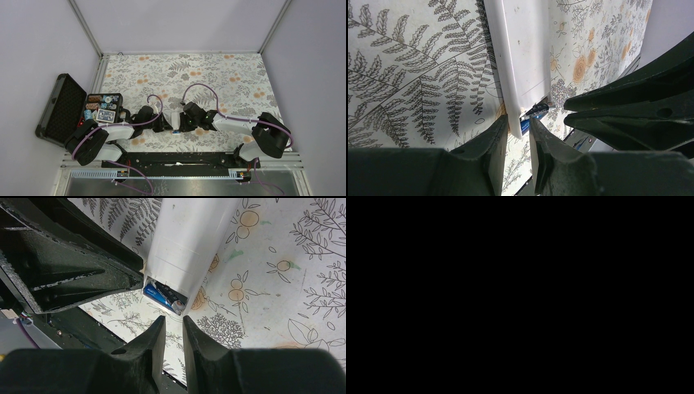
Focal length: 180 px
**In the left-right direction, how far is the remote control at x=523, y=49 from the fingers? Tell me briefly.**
Roughly 0.4 cm right.

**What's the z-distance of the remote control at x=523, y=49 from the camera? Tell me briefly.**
Estimated at 12.9 cm.

